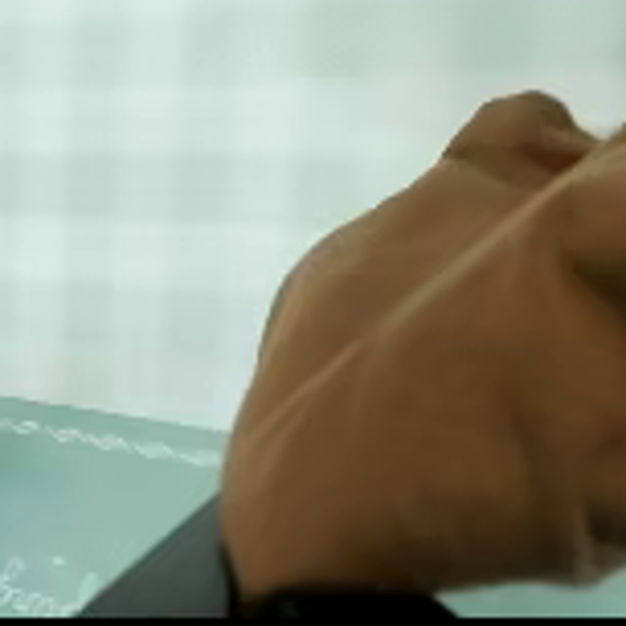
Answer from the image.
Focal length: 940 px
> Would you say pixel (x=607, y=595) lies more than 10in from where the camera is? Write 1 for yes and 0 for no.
1
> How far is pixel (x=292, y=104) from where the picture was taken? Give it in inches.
~19.9in
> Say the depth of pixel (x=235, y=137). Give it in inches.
~20.6in
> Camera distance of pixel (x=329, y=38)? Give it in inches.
~19.4in
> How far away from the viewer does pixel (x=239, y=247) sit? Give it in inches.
~20.9in
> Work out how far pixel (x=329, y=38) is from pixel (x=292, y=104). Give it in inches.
~1.5in
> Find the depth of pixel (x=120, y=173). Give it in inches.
~22.1in
